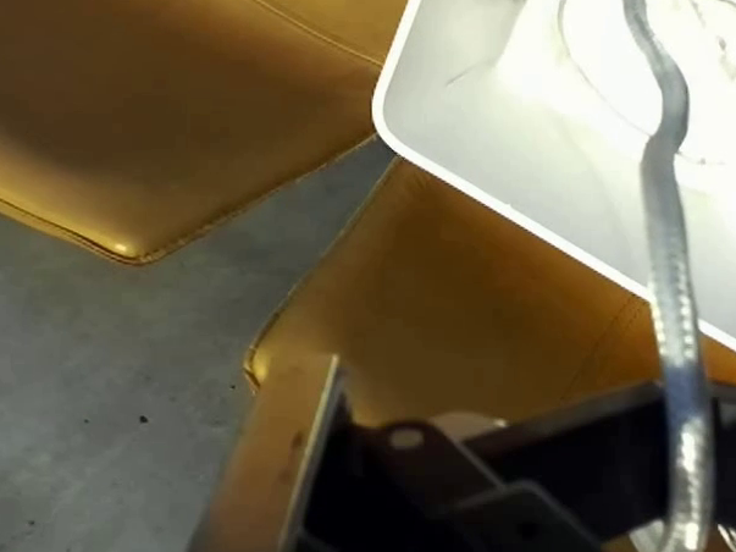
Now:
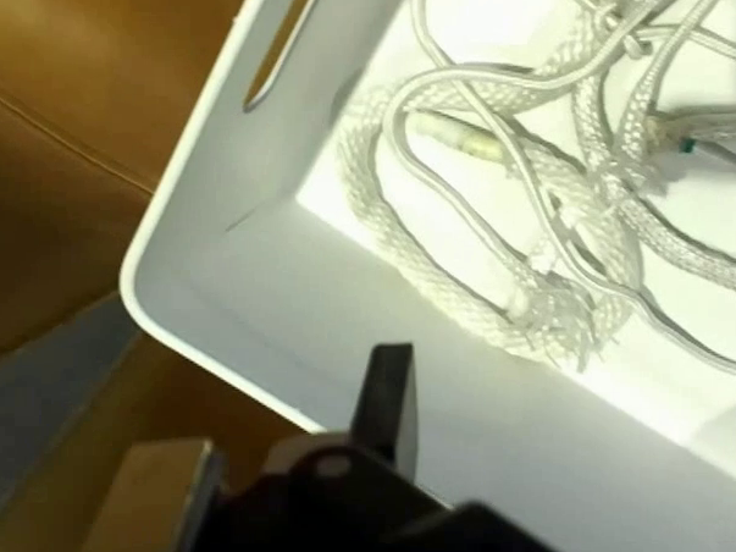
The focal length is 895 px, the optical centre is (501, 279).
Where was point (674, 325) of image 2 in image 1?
out of view
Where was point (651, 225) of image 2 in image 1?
out of view
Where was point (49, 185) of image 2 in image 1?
[307, 68]
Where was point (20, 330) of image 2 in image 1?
[298, 166]
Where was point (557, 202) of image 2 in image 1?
[723, 42]
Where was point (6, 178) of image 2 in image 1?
[276, 64]
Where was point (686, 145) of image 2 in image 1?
out of view
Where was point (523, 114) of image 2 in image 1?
out of view
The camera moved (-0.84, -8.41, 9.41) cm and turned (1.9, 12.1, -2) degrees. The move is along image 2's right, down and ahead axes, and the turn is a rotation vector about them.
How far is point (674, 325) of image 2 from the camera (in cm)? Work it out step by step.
Same point in image 1: out of view, so can't triangulate
Estimated depth ≈ 51.9 cm
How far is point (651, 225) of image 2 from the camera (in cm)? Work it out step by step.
Same point in image 1: out of view, so can't triangulate
Estimated depth ≈ 48.9 cm
